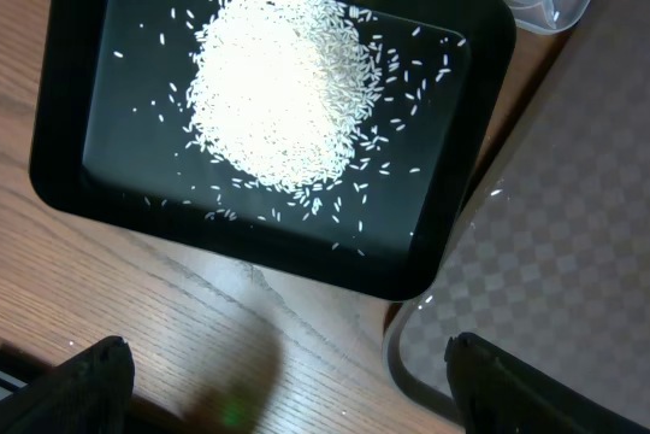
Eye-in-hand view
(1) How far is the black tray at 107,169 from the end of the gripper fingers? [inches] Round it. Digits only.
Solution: 10
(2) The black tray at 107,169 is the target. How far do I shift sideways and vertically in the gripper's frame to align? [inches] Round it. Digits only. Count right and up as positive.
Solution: (-5, -1)
